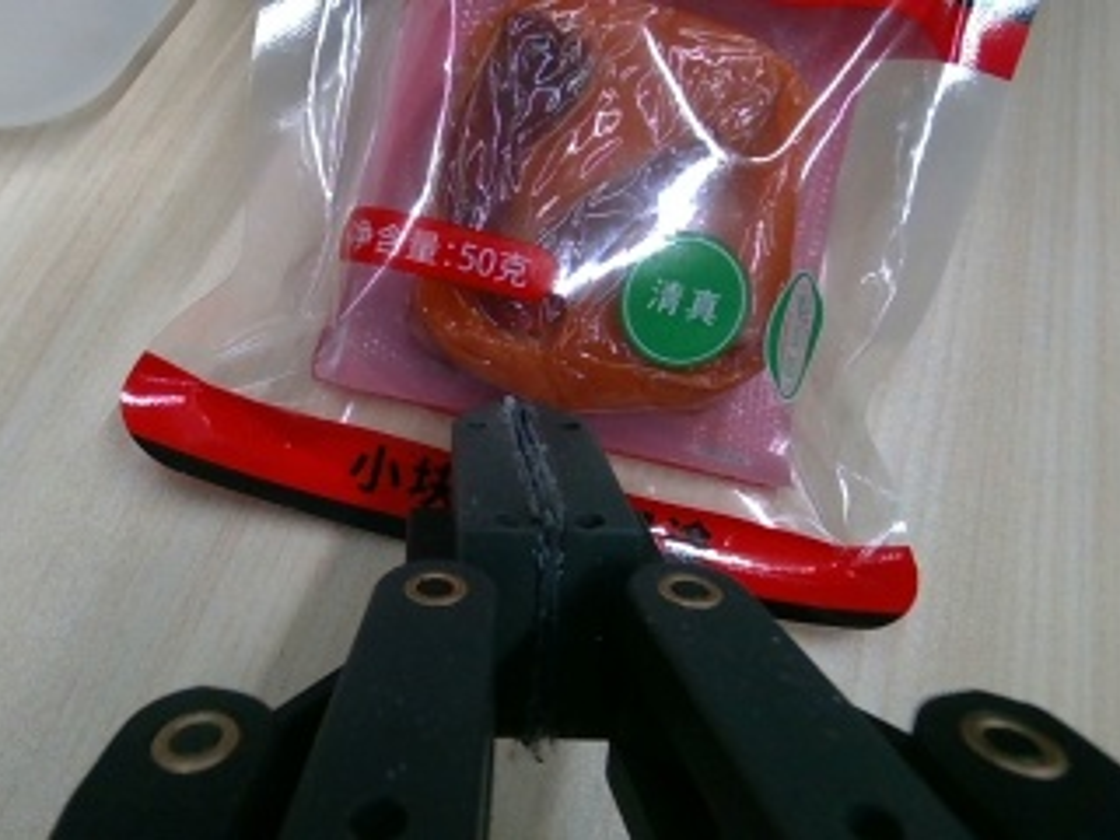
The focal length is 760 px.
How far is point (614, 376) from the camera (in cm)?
9.8
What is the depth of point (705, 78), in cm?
10.0
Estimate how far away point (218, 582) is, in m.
0.106
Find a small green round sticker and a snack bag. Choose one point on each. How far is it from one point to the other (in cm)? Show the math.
Small green round sticker: pixel (687, 288), depth: about 10.9 cm
Snack bag: pixel (610, 201), depth: about 9.8 cm
Offset in the image plane: about 1.6 cm
Depth offset = 10.9 - 9.8 = 1.1 cm
Straight-line distance = sqrt(offset in the image plane^2 + depth offset^2) = sqrt(1.6^2 + 1.1^2) = 1.9 cm
